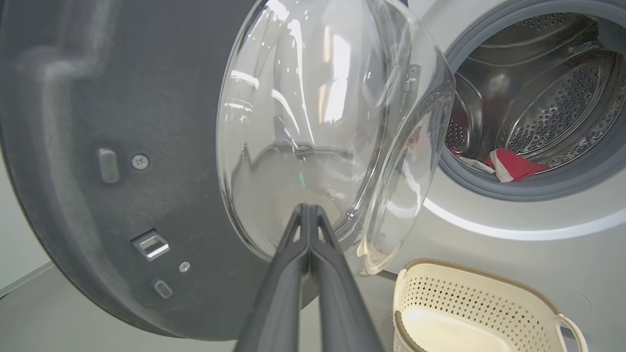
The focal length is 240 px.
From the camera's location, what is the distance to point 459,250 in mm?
477

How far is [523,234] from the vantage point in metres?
0.41

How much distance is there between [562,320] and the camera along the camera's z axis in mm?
361

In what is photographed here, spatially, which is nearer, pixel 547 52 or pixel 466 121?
pixel 547 52

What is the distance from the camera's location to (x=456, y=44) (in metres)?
0.34

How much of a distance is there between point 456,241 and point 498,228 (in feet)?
0.26

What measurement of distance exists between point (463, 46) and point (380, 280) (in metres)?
0.53

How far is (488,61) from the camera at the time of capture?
0.59 meters

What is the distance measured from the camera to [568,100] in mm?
513

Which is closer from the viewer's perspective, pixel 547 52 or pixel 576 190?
pixel 576 190

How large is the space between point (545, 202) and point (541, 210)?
16 mm

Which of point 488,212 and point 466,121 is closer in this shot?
point 488,212

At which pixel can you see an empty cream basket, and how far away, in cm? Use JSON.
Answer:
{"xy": [469, 274], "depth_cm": 46.2}

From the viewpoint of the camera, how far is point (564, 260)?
1.281ft

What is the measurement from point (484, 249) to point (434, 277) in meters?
0.11

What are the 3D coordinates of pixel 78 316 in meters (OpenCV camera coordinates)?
(-0.527, 0.319, 0.496)

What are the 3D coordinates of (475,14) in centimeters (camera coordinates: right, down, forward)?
(22.9, -22.7, 32.0)

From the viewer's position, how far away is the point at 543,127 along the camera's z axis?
0.57 metres
